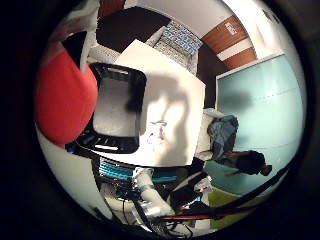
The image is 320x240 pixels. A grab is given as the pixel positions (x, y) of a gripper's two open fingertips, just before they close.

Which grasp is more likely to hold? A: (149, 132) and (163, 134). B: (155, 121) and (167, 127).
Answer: A

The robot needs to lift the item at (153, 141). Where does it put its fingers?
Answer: [[151, 129], [163, 136]]

